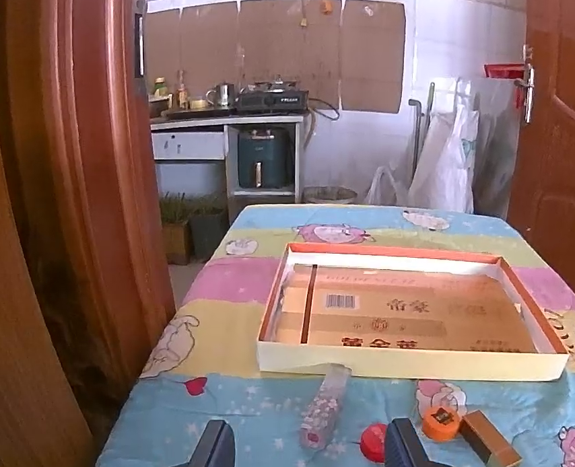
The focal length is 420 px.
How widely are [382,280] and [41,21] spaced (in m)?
0.47

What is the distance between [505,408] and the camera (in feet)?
0.98

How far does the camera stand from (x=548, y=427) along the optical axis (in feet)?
0.89

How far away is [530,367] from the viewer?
323 millimetres

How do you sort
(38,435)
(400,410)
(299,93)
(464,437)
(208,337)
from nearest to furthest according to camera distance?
(38,435)
(464,437)
(400,410)
(208,337)
(299,93)

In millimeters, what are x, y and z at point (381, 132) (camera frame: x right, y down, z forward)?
(513, -585, 2247)

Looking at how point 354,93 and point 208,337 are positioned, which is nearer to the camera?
point 208,337

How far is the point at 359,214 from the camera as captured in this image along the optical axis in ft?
2.54

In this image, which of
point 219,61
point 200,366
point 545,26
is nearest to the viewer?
point 200,366

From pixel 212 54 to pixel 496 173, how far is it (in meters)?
1.63

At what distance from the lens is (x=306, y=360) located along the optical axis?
35.0cm

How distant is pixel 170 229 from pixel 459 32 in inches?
75.76

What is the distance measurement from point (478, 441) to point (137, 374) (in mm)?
316

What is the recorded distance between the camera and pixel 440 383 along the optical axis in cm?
33.5

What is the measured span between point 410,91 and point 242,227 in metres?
1.84

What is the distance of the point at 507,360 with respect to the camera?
0.32m

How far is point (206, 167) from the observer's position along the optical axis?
221.6 centimetres

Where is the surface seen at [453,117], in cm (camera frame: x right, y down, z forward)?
(66.8, -50.9, 157.9)

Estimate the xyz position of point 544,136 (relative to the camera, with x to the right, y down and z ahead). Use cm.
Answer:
(71.0, -31.2, 99.2)

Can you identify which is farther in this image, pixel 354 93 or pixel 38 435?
pixel 354 93

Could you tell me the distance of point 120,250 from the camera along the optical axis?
0.36 m

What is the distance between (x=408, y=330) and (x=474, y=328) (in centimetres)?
7.7

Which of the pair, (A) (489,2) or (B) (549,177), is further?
(A) (489,2)
